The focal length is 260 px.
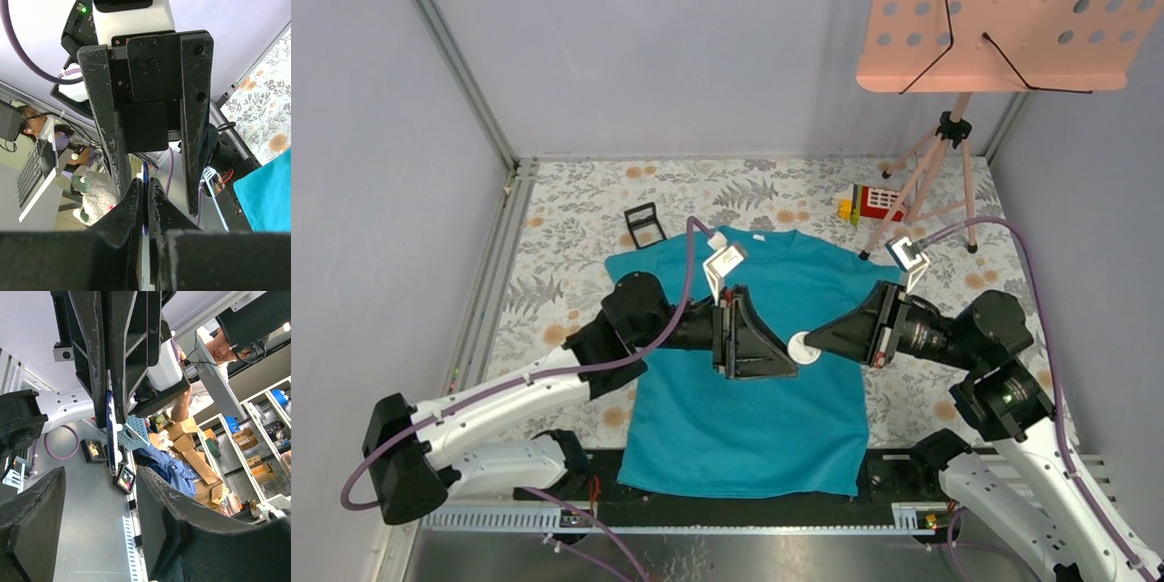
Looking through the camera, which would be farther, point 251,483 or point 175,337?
point 251,483

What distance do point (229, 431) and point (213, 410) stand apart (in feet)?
1.383

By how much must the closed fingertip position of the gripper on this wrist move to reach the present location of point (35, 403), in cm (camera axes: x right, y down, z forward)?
(-15.6, -7.5, 26.2)

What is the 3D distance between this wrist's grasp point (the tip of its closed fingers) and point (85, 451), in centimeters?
59.7

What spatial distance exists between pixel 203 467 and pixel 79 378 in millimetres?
1368

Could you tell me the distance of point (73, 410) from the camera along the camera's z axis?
1.444ft

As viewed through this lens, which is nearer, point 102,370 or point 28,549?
point 28,549

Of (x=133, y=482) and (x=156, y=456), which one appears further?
(x=156, y=456)

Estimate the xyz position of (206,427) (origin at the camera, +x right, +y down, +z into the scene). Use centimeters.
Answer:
(98.7, -14.5, 452.9)

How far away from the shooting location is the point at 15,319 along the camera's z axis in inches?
23.60

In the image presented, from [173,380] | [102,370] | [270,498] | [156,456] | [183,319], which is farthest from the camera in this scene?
[270,498]

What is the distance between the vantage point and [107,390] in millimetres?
130

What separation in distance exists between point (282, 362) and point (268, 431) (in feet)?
3.758

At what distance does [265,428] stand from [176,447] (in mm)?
1424

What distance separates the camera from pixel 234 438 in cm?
414.9

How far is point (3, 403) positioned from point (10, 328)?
0.336m

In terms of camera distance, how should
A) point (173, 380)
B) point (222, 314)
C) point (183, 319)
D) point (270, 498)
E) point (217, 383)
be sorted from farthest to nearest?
1. point (270, 498)
2. point (217, 383)
3. point (222, 314)
4. point (183, 319)
5. point (173, 380)

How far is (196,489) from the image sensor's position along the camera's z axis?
1355mm

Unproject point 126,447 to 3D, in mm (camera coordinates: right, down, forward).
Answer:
(-72, 39, 950)

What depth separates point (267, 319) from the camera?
78.9 cm

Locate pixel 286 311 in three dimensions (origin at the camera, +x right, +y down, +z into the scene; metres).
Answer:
(0.384, -0.346, 0.785)

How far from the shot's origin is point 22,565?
0.065 m

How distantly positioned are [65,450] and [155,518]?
60.3 cm

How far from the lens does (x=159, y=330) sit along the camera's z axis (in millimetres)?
180

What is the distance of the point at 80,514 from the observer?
1.953ft

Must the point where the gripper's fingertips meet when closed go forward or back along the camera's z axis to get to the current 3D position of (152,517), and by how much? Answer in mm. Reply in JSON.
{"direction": "back", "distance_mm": 45}

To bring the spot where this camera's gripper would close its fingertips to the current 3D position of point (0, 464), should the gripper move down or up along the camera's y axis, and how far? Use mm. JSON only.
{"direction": "down", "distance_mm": 33}
